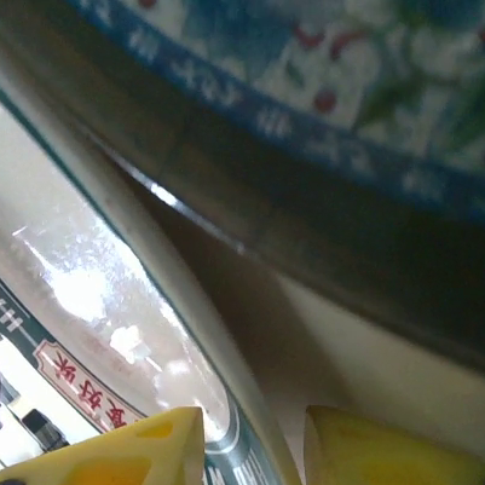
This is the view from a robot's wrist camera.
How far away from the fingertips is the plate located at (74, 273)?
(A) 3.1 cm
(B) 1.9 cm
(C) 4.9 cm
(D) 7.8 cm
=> (D)
